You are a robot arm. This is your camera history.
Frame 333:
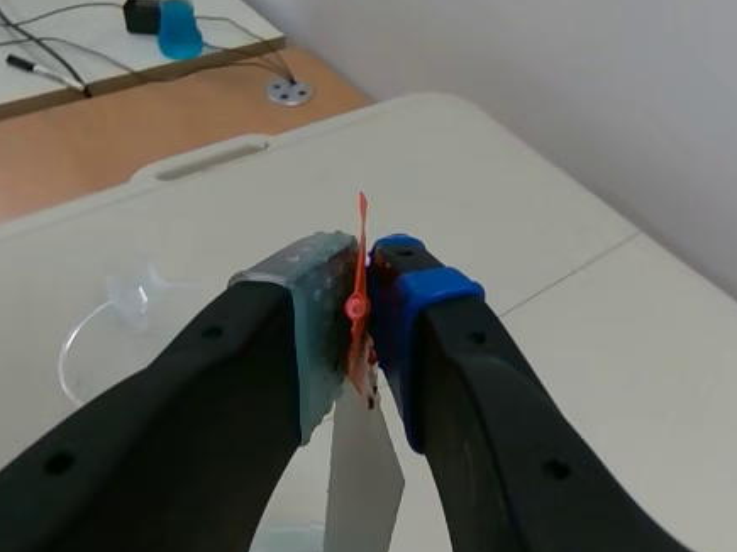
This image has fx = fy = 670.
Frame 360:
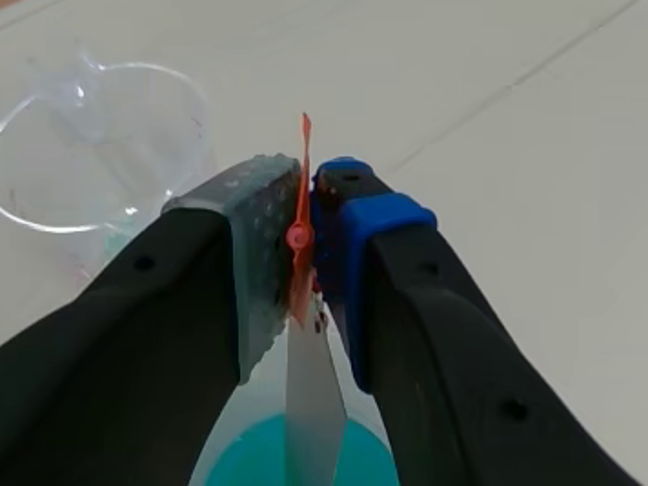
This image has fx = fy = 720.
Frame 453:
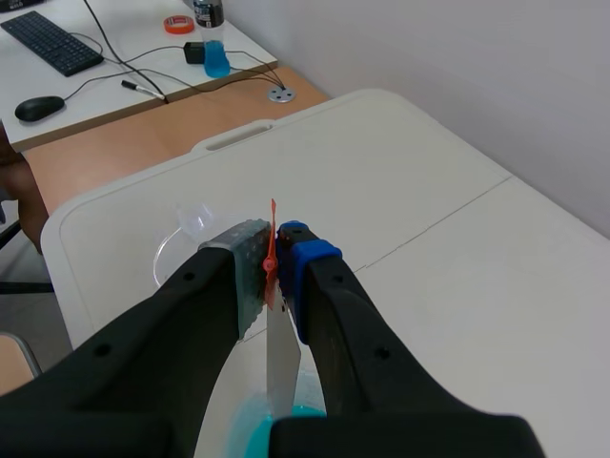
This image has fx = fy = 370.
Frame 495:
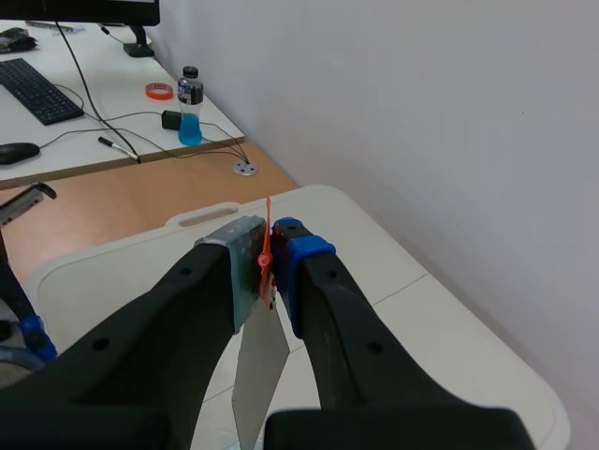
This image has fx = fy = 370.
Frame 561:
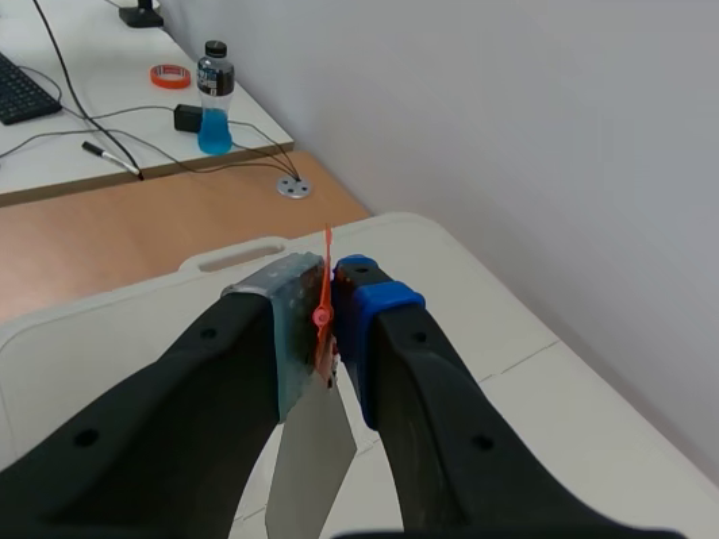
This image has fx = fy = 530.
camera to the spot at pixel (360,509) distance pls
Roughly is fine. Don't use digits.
Four hundred forty-two millimetres.
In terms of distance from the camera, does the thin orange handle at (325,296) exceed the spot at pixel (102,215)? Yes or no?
No.
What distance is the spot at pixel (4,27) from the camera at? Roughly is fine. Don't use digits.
One thousand two hundred ninety-eight millimetres.
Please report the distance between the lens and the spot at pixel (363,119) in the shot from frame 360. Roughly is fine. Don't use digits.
Four hundred thirteen millimetres.
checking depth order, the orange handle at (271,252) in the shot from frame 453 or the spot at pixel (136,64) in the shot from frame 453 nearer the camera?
The orange handle at (271,252) in the shot from frame 453.
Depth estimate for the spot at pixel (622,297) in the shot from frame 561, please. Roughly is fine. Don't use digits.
Six hundred eighty millimetres.
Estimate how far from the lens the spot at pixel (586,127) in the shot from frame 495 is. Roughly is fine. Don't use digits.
Four hundred ninety-eight millimetres.
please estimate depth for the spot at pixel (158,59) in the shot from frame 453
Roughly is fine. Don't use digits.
One thousand thirty-four millimetres.
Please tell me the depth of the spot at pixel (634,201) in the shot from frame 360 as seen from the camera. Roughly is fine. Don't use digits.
Three hundred seventy-two millimetres.
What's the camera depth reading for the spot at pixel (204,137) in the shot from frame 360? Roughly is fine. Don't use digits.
Four hundred twelve millimetres.
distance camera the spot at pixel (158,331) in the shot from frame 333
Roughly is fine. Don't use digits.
Three hundred ninety-two millimetres.
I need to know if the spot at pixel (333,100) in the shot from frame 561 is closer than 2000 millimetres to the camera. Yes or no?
Yes.
